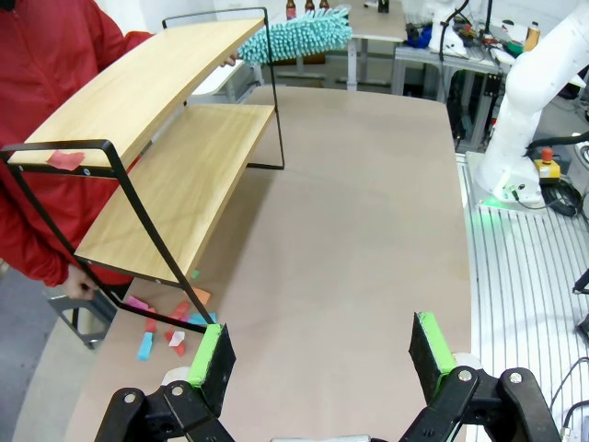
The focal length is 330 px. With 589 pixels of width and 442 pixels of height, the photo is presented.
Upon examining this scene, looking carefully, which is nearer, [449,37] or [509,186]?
[509,186]

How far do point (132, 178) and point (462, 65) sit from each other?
185.3 cm

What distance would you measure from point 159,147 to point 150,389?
411 mm

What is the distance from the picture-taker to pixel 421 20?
2114 mm

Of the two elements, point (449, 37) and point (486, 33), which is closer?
point (449, 37)

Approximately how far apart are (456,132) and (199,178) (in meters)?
2.007

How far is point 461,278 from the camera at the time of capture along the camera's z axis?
0.532 metres

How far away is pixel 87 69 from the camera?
0.501 m

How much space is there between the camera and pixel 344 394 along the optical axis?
1.400ft

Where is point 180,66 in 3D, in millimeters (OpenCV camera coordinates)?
(-145, -195, 357)

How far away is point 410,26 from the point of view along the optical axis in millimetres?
1729

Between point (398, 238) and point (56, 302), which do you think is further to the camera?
point (56, 302)

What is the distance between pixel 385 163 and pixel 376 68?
295.4 centimetres

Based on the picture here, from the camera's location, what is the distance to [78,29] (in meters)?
0.451

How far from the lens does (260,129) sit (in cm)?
56.4

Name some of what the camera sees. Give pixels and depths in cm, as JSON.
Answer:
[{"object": "shelf", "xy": [157, 102], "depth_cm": 29.7}]

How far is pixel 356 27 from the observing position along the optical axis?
1756mm

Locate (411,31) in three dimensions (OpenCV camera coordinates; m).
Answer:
(0.675, -1.178, 1.702)
